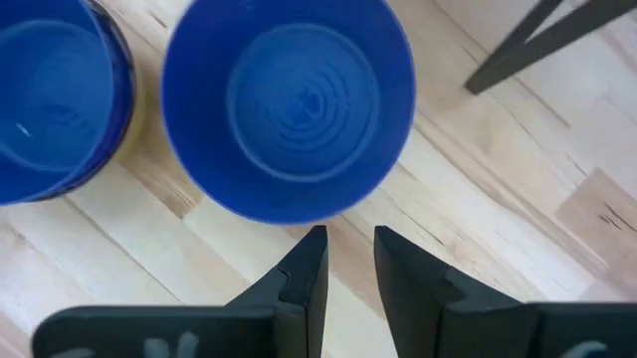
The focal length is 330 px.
Prompt: What lateral offset separates the blue bowl seen at (291, 88) from the gripper's fingertips (centimeters)?
Response: About 2.8 cm to the left.

Prompt: Should the gripper go up or down in the onboard camera view so it's aimed squarely at the blue bowl seen at (291, 88)?
Response: Up, toward the blue bowl seen at (291, 88).

Prompt: Is the blue bowl seen at (291, 88) still farther away than 7 cm along the line the tool tip is pointing? Write 1 for yes and 0 for no.
Response: 1

